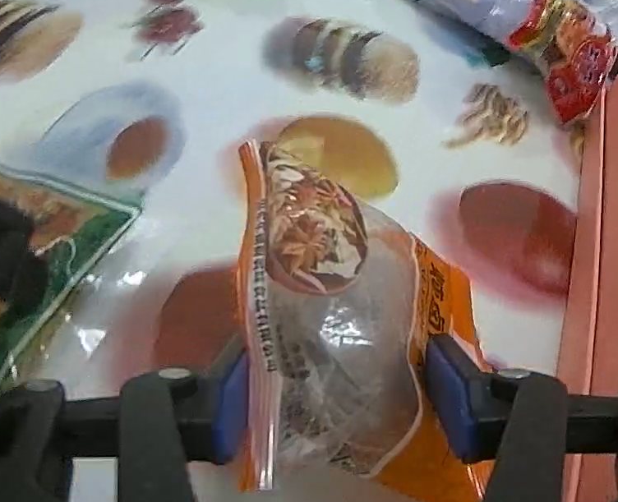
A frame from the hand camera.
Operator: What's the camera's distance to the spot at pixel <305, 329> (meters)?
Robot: Roughly 0.125 meters
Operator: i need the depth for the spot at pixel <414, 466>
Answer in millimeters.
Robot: Roughly 134 millimeters
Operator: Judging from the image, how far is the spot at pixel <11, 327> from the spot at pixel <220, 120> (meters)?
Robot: Roughly 0.160 meters
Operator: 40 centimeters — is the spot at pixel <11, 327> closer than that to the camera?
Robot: Yes
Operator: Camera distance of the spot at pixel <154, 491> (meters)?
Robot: Roughly 0.066 meters
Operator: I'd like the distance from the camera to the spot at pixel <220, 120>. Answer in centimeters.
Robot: Roughly 31.2 centimeters
